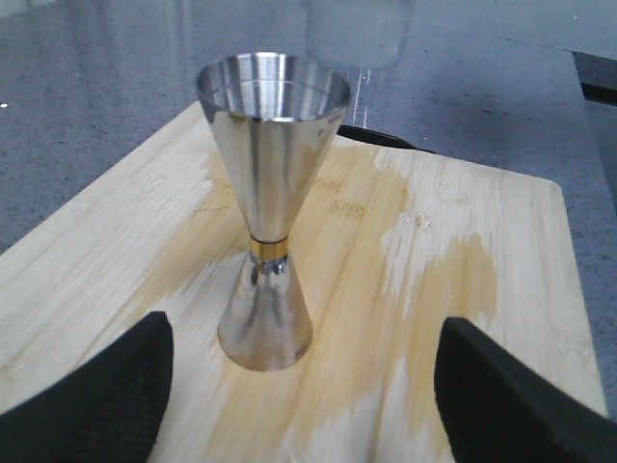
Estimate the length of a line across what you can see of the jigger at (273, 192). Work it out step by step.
True size ≈ 12.2 cm
Edges: (273, 52), (273, 370)
Apparent size = 370 - 52 = 318 px
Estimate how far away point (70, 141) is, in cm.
34.9
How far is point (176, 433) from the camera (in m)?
0.170
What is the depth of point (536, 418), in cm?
7.4
